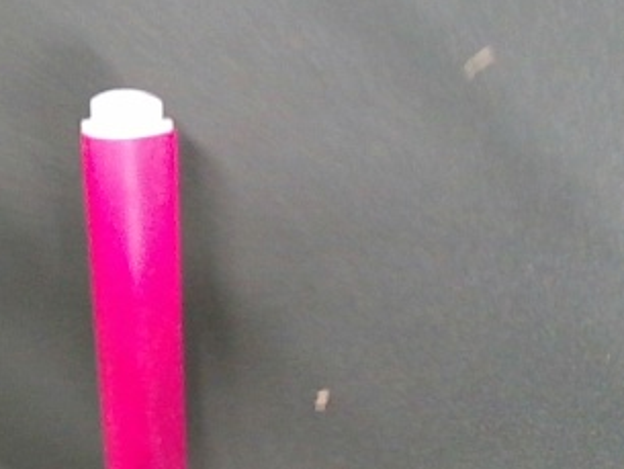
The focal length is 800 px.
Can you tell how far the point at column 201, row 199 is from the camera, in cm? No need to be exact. roughly 16 centimeters
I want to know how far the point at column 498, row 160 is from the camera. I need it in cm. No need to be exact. roughly 15 centimeters
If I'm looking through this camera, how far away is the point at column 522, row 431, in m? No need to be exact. roughly 0.17 meters
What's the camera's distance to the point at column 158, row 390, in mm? roughly 133 millimeters
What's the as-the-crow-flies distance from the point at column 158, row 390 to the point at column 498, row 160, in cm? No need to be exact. roughly 8 centimeters
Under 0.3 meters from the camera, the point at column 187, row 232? yes
